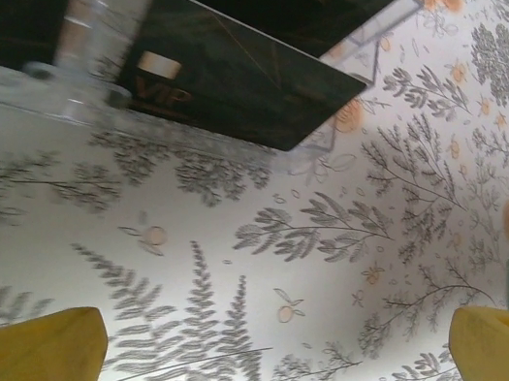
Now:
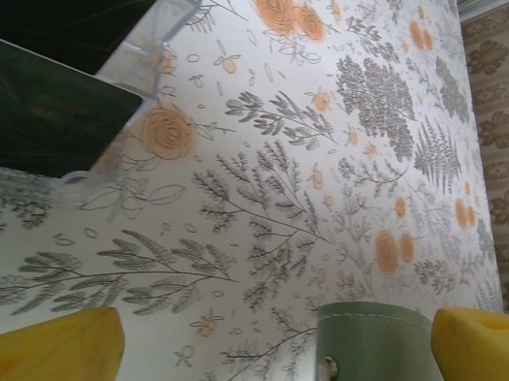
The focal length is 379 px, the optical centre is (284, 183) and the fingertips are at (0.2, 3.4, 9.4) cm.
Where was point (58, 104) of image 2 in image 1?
[304, 92]
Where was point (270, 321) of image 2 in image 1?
[418, 276]
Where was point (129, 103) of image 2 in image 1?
[355, 89]
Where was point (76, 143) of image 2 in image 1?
[302, 122]
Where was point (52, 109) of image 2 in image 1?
[299, 95]
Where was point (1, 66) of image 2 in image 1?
[282, 65]
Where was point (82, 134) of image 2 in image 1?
[310, 114]
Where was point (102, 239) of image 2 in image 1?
[302, 199]
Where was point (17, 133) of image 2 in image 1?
[267, 115]
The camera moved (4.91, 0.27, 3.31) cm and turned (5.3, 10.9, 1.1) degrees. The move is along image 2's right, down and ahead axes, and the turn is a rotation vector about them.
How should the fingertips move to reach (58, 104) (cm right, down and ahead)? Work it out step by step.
Same point in image 1: (304, 92)
Lens distortion: small
With the camera's turn undone = (304, 92) rotated by (-5.3, -10.9, -1.1) degrees = (230, 128)
Parallax in x = 230 − 58 = 172 px
Pixels from centre = 230 − 284 = -54 px
Depth = (focal length × move right − pixels from centre × move ahead) / parallax = (379 × 4.91 − (-54) × 3.31) / 172 = (1860.89 − (-178.74)) / 172 = 2039.63 / 172 = 11.9 cm
Right of the camera = (x − centre x) × depth / focal length = (58 − 284) × 11.9 / 379 = -7.1 cm
Down from the camera = (y − centre y) × depth / focal length = (104 − 183) × 11.9 / 379 = -2.5 cm
Offset = (right, down, depth) − fingertips = (-7.1, -2.5, 11.9) − (0.2, 3.4, 9.4) = (-7.3, -5.9, 2.5) cm
Between the fingers? no
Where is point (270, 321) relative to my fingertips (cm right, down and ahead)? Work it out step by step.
Same point in image 1: (418, 276)
Lens distortion: small
With the camera's turn undone = (418, 276) rotated by (-5.3, -10.9, -1.1) degrees = (346, 307)
Parallax in x = 346 − 270 = 76 px
Pixels from centre = 346 − 284 = 62 px
Depth = (focal length × move right − pixels from centre × move ahead) / parallax = (379 × 4.91 − 62 × 3.31) / 76 = (1860.89 − 205.22) / 76 = 1655.67 / 76 = 21.8 cm
Right of the camera = (x − centre x) × depth / focal length = (270 − 284) × 21.8 / 379 = -0.8 cm
Down from the camera = (y − centre y) × depth / focal length = (321 − 183) × 21.8 / 379 = 7.9 cm
Offset = (right, down, depth) − fingertips = (-0.8, 7.9, 21.8) − (0.2, 3.4, 9.4) = (-1.0, 4.5, 12.4) cm
Between the fingers? no
